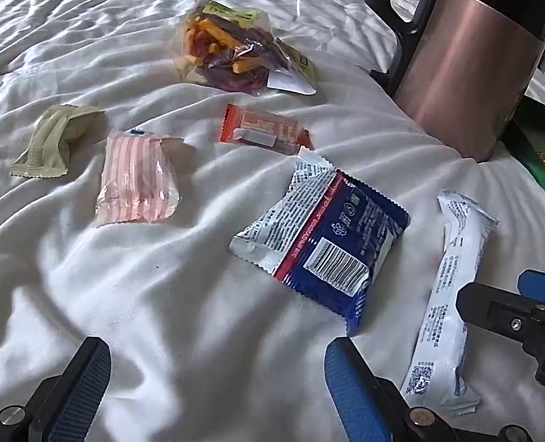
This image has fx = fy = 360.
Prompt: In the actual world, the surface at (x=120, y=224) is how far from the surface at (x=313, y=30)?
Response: Approx. 33.0 centimeters

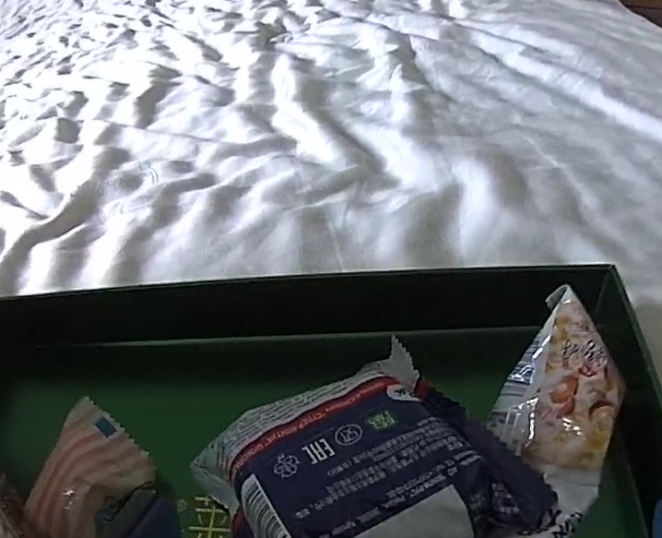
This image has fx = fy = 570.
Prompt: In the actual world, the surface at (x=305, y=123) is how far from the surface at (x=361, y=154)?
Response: Approx. 6.4 centimeters

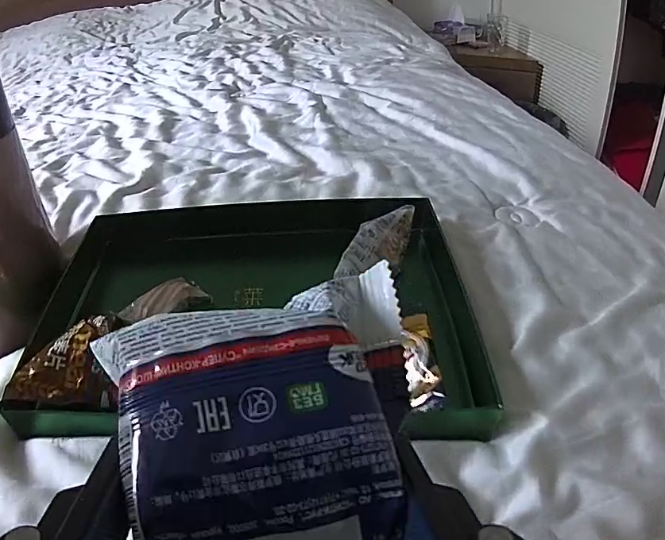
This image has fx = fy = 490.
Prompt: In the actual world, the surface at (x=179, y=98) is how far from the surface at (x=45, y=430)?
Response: Approx. 62.1 centimeters

